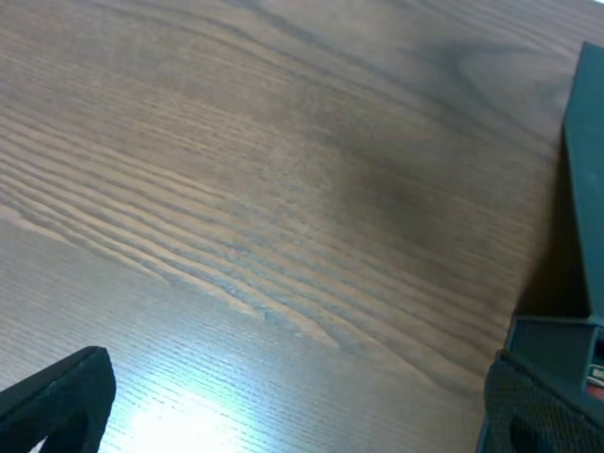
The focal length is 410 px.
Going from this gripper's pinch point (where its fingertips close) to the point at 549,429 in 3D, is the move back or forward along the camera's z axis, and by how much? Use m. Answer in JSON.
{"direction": "back", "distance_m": 0.023}

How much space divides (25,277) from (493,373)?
326mm

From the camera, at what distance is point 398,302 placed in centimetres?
30.5

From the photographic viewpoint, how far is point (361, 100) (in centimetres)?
33.3

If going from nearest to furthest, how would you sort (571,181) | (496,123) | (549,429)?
(549,429) → (571,181) → (496,123)

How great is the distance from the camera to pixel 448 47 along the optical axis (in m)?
0.344

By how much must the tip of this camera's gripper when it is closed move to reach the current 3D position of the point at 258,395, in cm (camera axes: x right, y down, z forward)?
(-2.9, 8.7, 19.5)

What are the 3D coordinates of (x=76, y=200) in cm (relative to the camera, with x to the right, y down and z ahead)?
(-17.5, -2.0, 31.2)

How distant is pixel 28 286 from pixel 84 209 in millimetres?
70

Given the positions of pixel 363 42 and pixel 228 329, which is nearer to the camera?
pixel 228 329

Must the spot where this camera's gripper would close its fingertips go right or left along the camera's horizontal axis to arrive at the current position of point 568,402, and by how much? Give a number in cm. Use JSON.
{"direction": "right", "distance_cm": 4.7}

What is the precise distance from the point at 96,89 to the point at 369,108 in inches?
8.78

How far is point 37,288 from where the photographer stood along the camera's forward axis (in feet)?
0.984

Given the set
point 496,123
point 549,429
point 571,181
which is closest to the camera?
point 549,429

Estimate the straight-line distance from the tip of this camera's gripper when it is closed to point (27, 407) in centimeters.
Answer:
5.2

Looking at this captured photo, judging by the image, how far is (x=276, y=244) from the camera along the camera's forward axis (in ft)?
1.018

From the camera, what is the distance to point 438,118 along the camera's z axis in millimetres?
332

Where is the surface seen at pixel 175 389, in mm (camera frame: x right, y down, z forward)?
(-91, 117, 290)

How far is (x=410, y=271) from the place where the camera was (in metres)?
0.309

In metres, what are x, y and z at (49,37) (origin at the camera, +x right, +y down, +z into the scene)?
(-0.212, -0.159, 0.337)

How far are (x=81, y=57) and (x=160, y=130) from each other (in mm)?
96

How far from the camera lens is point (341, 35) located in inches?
13.53

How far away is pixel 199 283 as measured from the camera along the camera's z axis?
0.304 m

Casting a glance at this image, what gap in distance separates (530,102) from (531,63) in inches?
1.41

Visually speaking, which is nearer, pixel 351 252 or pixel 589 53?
pixel 351 252

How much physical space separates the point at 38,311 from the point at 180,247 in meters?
0.114
